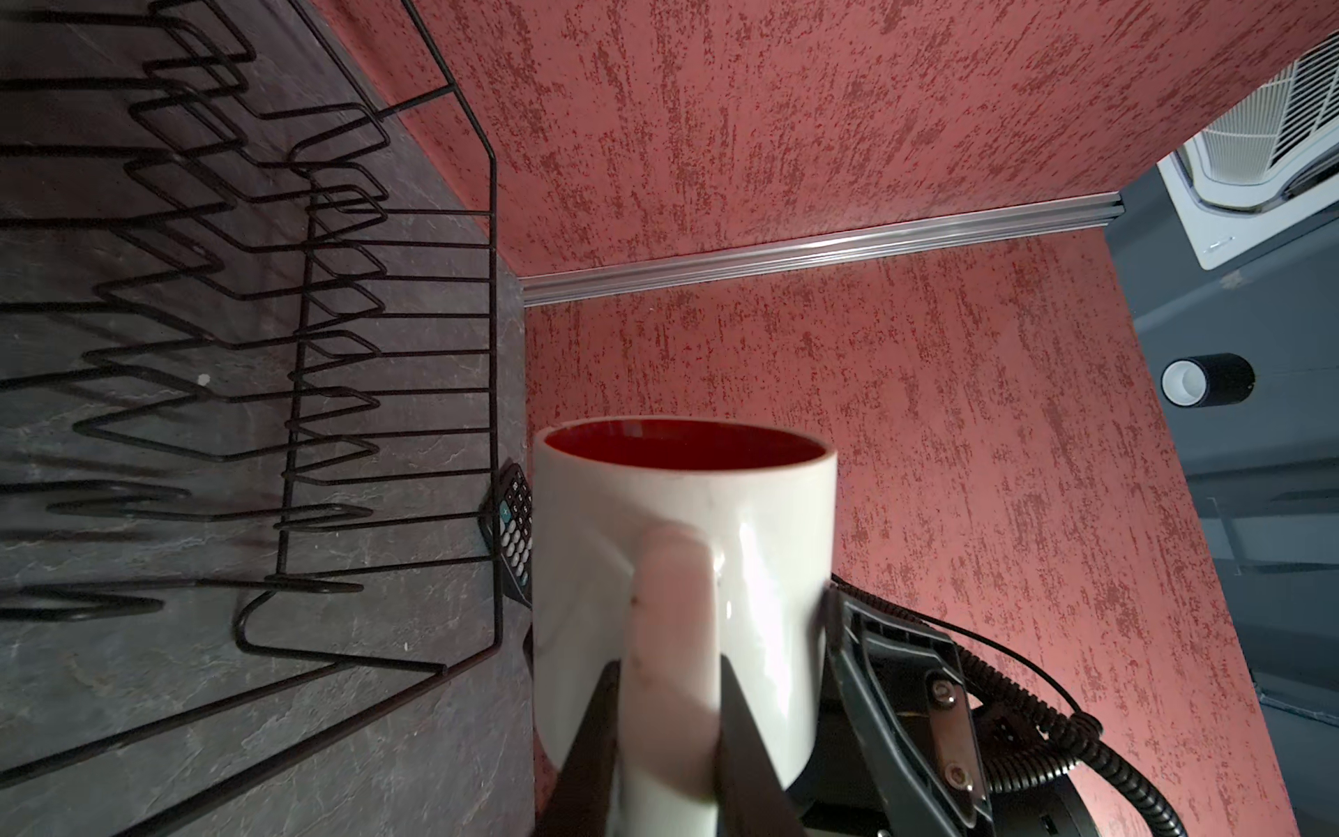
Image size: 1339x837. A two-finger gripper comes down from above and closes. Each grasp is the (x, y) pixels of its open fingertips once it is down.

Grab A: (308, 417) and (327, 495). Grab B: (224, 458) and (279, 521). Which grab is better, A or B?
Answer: A

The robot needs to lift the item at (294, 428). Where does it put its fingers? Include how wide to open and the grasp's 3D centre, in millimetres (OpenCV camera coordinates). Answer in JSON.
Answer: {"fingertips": [[302, 402], [327, 487]], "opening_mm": 52, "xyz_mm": [-217, 17, 293]}

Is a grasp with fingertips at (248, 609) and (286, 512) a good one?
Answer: No

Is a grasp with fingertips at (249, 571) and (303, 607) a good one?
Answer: No

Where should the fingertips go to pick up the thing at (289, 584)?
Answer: [[234, 558], [315, 617]]

